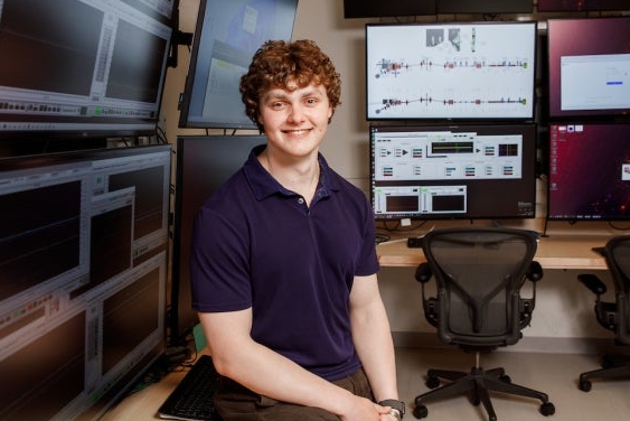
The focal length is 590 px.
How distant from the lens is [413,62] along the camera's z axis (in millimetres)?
3339

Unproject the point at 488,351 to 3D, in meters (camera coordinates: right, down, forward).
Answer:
(1.04, 0.84, 3.57)

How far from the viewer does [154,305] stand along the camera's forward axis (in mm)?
1454

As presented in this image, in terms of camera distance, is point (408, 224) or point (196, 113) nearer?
point (196, 113)

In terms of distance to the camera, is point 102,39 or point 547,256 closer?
point 102,39

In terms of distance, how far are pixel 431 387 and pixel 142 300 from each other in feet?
7.39

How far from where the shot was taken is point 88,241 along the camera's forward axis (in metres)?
1.11

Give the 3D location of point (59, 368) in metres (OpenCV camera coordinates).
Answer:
(-0.46, 0.28, 1.04)

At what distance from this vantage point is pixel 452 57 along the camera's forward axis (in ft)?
10.9

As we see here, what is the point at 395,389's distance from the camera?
1.48 metres

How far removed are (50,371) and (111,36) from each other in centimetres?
71

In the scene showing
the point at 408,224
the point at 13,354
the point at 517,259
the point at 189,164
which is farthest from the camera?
the point at 408,224

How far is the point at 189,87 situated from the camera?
1.70m

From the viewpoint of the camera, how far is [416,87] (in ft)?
11.0

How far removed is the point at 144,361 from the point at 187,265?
263mm

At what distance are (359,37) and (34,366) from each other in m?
3.03

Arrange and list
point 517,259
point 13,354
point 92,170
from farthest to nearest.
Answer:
1. point 517,259
2. point 92,170
3. point 13,354

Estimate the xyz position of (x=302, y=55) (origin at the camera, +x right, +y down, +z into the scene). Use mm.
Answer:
(-27, -343, 1294)

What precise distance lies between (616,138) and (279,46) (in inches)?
103

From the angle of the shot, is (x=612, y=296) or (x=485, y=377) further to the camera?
(x=612, y=296)

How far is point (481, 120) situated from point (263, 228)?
8.06 ft

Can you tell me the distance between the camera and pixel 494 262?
2789 millimetres

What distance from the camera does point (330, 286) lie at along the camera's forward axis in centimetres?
135
